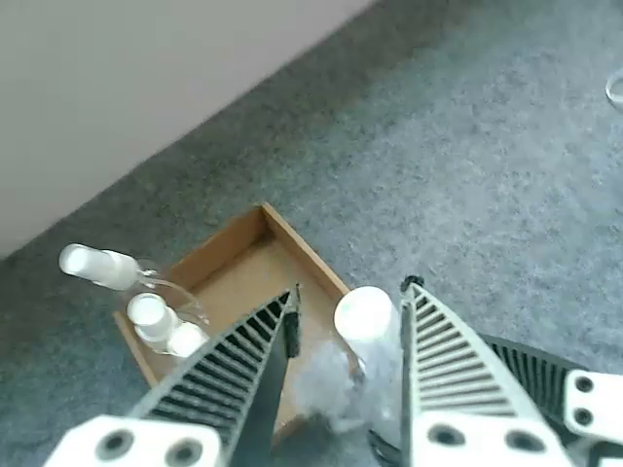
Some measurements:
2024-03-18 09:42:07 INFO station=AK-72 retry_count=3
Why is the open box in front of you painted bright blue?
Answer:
The open box isn't blue; it's brown.
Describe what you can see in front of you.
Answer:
I see a shallow, open brown box on a mottled grey-green surface, with several white-capped items in and around it. My gripper's dark, ridged fingers reach in from the bottom of the view, and a pale, plain surface fills the upper left.
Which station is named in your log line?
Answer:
The station in the log line is AK-72.
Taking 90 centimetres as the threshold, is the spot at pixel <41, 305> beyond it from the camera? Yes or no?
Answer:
no
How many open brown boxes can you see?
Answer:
Just one.
